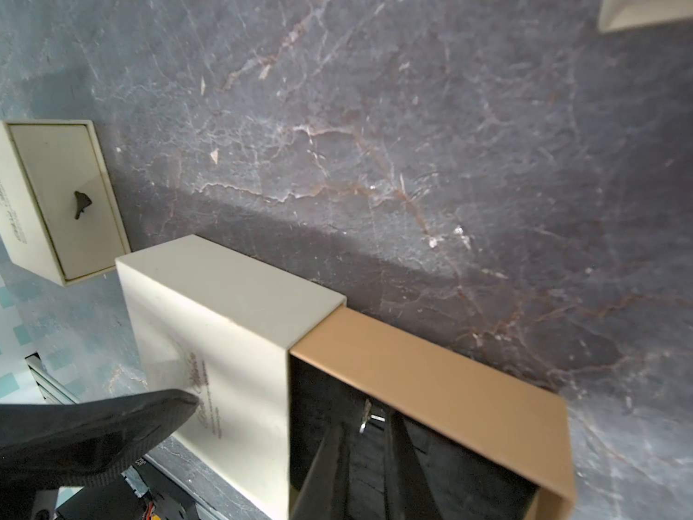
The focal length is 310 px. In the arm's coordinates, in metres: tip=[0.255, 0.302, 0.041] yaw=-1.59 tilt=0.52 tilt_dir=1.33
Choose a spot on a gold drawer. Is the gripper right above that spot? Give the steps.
Gold drawer: at (428, 379)
Going straight down, the gripper lands at: (403, 381)
Offset right in the picture ≈ 0.015 m
Offset up in the picture ≈ 0.021 m
Picture right, in the arm's axes = (cos(yaw), sin(yaw)) = (cos(-1.59), sin(-1.59)) = (-0.019, -1.000)
Picture up, in the arm's axes = (-sin(yaw), cos(yaw)) = (1.000, -0.019)
Move = offset right × picture right + offset up × picture up = 0.015 × (-0.019, -1.000) + 0.021 × (1.000, -0.019) = (0.021, -0.015) m
Goal = tip + move = (0.255, 0.302) + (0.021, -0.015) = (0.276, 0.287) m
Length of the move = √(0.021² + (-0.015)²) = 0.026 m
Lined up (within 0.02 m)? 0.026 ≥ 0.02, so no
